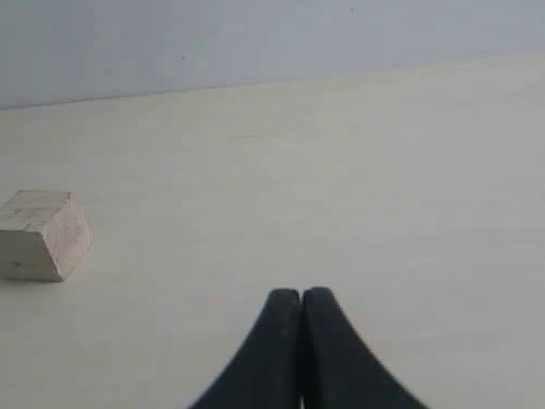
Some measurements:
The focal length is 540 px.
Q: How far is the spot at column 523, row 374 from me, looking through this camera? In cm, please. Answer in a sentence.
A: From where the picture was taken, the spot at column 523, row 374 is about 30.8 centimetres away.
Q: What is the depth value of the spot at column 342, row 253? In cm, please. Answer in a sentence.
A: The spot at column 342, row 253 appears at a camera distance of 40.4 centimetres.
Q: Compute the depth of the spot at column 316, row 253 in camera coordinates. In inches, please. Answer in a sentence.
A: The spot at column 316, row 253 has a depth from the camera of 16.0 inches.
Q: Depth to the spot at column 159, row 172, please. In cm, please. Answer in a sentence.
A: The spot at column 159, row 172 appears at a camera distance of 52.8 centimetres.
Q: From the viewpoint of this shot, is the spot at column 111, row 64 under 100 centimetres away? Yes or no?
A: Yes.
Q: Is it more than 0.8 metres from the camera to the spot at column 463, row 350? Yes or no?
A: No.
